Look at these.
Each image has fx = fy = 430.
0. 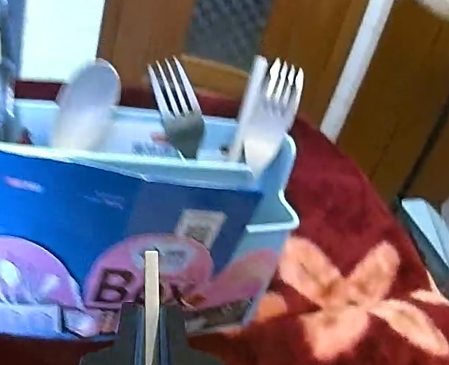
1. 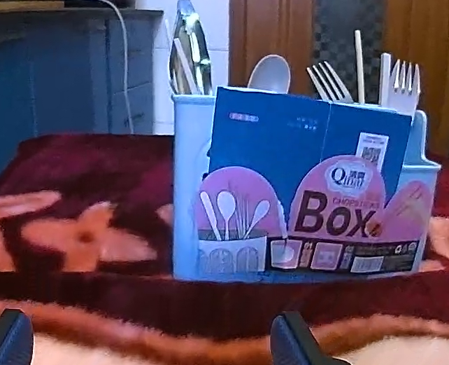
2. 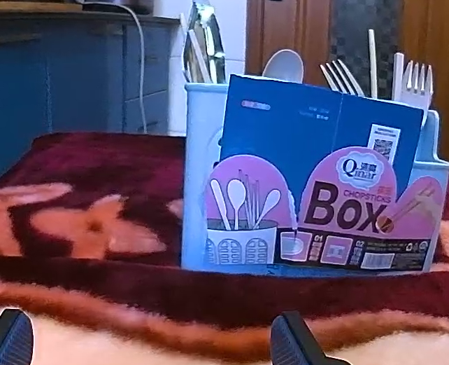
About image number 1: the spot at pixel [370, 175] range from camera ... 25.2cm
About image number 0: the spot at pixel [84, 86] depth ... 20.3cm
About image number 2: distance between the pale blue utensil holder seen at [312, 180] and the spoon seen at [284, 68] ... 9.0cm
